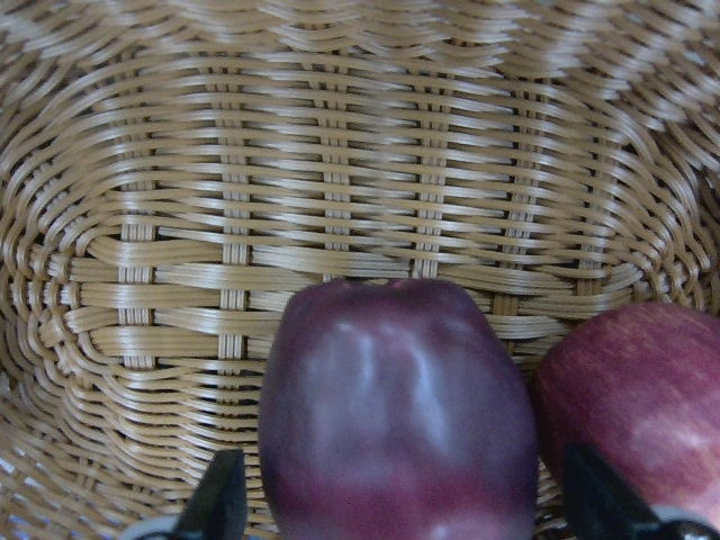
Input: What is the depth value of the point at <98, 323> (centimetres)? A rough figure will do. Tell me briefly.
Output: The camera sees the point at <98, 323> at a depth of 18 cm.
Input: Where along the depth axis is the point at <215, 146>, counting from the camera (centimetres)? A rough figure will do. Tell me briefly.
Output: The camera sees the point at <215, 146> at a depth of 17 cm.
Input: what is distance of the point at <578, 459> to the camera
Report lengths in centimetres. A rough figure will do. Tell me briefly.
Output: From the lens, the point at <578, 459> is about 13 cm away.
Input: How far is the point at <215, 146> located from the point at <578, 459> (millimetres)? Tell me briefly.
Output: The distance separating the point at <215, 146> and the point at <578, 459> is roughly 139 mm.
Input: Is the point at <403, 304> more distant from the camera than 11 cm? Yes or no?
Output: Yes
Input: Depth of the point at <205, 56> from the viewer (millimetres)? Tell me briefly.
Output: The range from the camera to the point at <205, 56> is 161 mm.
